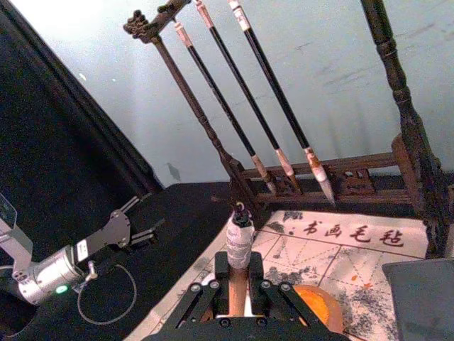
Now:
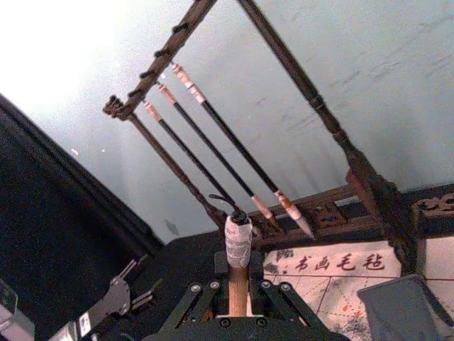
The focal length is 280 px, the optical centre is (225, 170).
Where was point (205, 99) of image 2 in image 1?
[249, 27]
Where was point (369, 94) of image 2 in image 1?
[435, 54]
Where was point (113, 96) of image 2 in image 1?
[138, 12]
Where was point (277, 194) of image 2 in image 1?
[307, 151]
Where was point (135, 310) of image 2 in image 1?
[134, 245]
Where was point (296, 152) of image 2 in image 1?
[328, 111]
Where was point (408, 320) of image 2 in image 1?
[443, 303]
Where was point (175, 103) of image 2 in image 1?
[212, 27]
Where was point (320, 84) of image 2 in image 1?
hidden
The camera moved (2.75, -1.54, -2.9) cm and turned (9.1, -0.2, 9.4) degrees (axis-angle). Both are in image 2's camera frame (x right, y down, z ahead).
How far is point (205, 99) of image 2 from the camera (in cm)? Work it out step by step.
In image 1: (249, 27)
Lens distortion: small
Corrected for the turn = (249, 27) rotated by (-9.1, 0.2, -9.4) degrees = (230, 77)
Shift in x = 230 - 205 = 25 px
Pixels from centre = 230 - 225 = 5 px
Depth = (focal length * move right - pixels from centre * move ahead) / shift = (280 * 2.75 - 5 * (-2.9)) / 25 = (770 - (-14.5)) / 25 = 784.5 / 25 = 31.4 cm
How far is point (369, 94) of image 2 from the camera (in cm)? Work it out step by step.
In image 1: (435, 54)
Lens distortion: small
Corrected for the turn = (435, 54) rotated by (-9.1, 0.2, -9.4) degrees = (407, 73)
Shift in x = 407 - 369 = 38 px
Pixels from centre = 407 - 225 = 182 px
Depth = (focal length * move right - pixels from centre * move ahead) / shift = (280 * 2.75 - 182 * (-2.9)) / 38 = (770 - (-527.8)) / 38 = 1297.8 / 38 = 34.2 cm
